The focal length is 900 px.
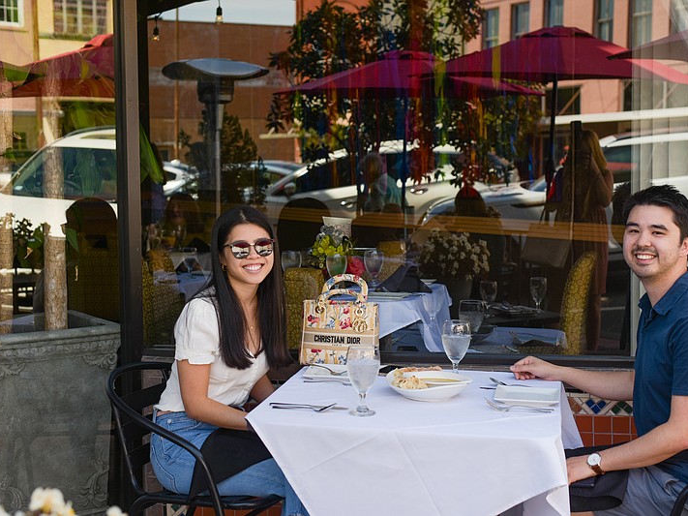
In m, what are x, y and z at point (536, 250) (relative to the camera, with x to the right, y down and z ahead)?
(1.49, -0.06, 6.92)

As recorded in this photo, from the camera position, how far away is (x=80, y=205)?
3.66 meters

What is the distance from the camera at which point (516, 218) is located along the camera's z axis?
832 cm

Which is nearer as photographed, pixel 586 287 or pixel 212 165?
pixel 586 287

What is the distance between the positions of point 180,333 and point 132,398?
37 centimetres

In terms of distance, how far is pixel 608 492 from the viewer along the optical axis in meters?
2.32

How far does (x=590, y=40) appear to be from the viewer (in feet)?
24.6

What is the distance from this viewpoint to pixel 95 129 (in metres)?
3.70

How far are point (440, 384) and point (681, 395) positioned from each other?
1.98 ft

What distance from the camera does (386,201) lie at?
8448 millimetres

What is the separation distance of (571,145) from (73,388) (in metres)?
5.90

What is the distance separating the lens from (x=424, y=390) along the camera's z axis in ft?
7.56

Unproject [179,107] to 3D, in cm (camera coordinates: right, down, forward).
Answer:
(-193, -176, 1061)

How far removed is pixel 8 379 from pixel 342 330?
129 cm

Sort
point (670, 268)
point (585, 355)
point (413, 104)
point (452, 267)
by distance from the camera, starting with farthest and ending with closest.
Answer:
point (413, 104)
point (452, 267)
point (585, 355)
point (670, 268)

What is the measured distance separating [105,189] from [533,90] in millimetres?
6305

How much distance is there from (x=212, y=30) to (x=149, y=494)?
8.91 m

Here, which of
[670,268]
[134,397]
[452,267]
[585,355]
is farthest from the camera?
[452,267]

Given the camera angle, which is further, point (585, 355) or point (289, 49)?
point (289, 49)

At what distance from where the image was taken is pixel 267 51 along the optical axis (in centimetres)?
1050

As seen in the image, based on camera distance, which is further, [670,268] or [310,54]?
[310,54]

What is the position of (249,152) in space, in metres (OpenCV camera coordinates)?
(-1.01, -1.12, 9.58)

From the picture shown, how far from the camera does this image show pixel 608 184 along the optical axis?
698cm
